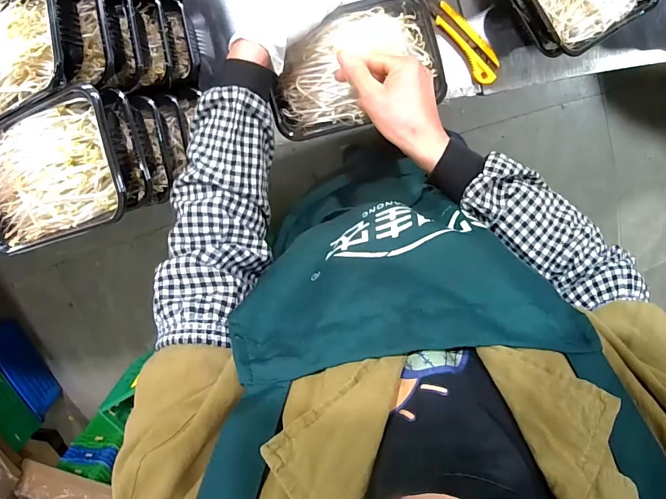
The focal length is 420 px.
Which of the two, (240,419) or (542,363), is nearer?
(542,363)

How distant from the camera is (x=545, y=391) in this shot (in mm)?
181

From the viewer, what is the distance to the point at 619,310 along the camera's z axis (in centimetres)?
26.8

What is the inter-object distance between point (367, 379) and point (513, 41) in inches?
20.14

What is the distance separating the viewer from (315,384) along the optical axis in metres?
0.231

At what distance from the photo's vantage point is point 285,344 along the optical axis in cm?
26.0

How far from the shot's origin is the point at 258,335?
27.9 centimetres

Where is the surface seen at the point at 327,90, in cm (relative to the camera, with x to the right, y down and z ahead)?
(-0.6, -16.7, 41.7)

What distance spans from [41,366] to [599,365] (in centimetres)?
254.0

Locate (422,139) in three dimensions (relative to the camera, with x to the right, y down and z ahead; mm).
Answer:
(76, -92, 339)

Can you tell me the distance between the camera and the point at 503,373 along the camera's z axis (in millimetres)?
202

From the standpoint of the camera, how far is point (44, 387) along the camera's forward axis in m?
1.861

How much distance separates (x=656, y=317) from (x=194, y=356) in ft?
1.151

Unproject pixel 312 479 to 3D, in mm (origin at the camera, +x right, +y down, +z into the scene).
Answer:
(-9, 106, 171)

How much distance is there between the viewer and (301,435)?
0.626ft

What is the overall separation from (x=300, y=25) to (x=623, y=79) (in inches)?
56.62

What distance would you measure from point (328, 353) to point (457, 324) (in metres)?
0.075

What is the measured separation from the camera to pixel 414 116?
33.7 centimetres

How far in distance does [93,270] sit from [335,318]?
5.468 feet
